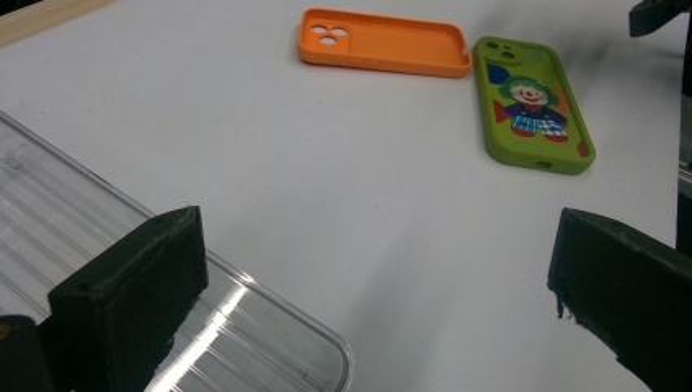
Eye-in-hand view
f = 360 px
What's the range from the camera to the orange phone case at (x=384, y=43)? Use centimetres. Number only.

33.2

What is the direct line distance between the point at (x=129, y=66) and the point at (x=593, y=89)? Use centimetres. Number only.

40.2

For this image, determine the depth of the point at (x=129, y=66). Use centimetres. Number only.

28.6

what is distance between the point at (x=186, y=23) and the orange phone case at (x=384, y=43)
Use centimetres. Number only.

18.5

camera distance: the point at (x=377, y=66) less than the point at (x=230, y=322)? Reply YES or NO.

NO

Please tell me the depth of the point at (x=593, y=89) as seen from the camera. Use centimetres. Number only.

31.9

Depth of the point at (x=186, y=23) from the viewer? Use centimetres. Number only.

32.9

